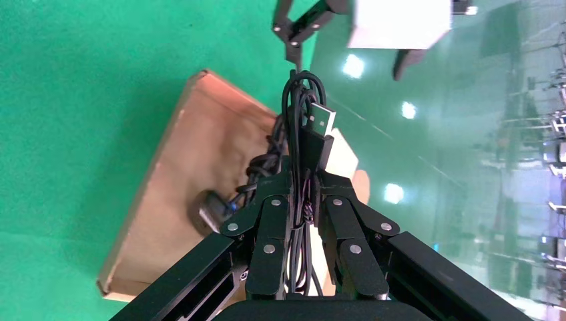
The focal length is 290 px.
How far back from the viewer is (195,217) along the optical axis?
339mm

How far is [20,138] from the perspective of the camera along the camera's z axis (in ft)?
0.821

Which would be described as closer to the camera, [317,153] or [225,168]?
[317,153]

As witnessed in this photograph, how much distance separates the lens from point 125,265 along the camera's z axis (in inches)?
11.26

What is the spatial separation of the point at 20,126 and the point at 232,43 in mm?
246

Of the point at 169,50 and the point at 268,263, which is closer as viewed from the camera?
the point at 268,263

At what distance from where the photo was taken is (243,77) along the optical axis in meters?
0.398

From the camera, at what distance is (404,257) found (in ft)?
0.295

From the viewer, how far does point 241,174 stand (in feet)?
1.252

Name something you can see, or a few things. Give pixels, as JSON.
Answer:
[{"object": "USB plug", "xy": [320, 124]}]

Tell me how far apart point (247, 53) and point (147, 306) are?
15.01 inches

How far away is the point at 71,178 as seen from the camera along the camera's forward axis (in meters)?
0.272

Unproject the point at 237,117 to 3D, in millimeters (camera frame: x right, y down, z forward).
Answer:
(-62, -61, 382)

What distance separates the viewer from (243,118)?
38.8 centimetres

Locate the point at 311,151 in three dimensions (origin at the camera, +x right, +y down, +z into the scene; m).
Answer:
(0.013, -0.006, 0.140)

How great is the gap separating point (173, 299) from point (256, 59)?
0.385 meters

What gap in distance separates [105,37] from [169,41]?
6.6 cm

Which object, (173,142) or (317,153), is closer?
(317,153)
